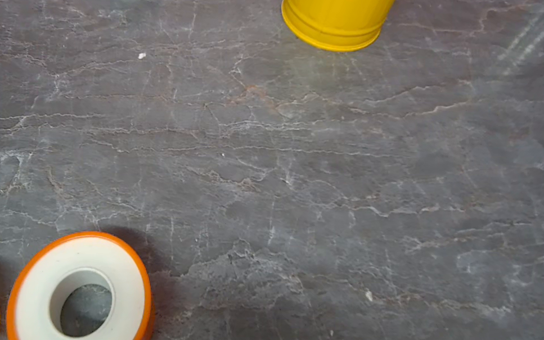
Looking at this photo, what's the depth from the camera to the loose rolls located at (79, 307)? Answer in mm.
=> Close to 194mm.
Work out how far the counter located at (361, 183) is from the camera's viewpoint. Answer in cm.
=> The depth is 28.1cm.
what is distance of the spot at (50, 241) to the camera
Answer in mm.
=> About 208mm from the camera.
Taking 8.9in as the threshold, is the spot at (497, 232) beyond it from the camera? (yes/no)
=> Yes.
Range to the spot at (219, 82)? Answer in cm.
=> 30.2cm, roughly.
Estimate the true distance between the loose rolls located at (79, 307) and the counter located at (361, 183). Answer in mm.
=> ~197mm
